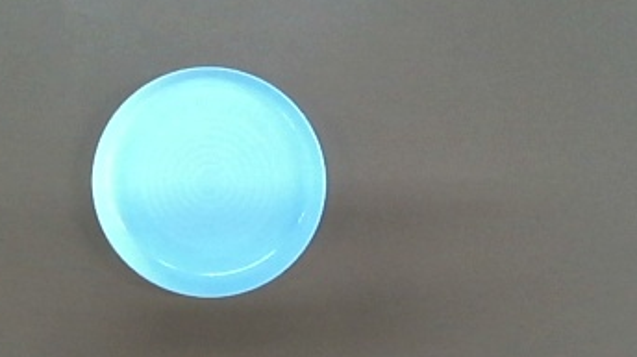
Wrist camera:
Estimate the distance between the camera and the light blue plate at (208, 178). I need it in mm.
around 583 mm
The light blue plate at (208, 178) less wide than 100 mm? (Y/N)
N
